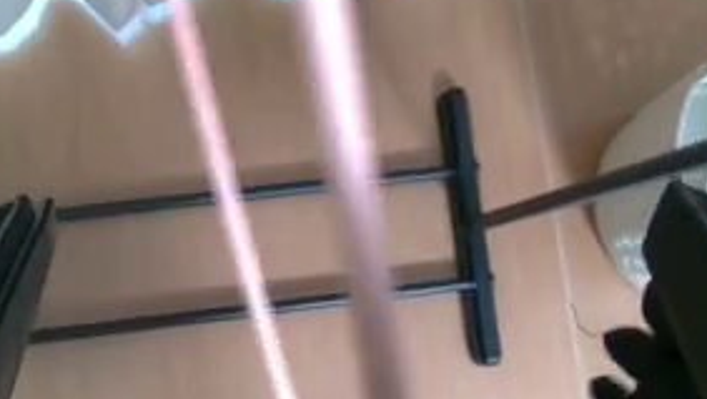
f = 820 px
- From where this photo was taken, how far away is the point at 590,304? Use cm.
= 124.6
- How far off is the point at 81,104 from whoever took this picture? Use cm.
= 115.5
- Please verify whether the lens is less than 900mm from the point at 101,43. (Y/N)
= N
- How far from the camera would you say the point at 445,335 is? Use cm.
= 119.8
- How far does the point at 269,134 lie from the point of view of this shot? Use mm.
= 1197
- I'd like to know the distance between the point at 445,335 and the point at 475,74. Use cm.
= 39.5
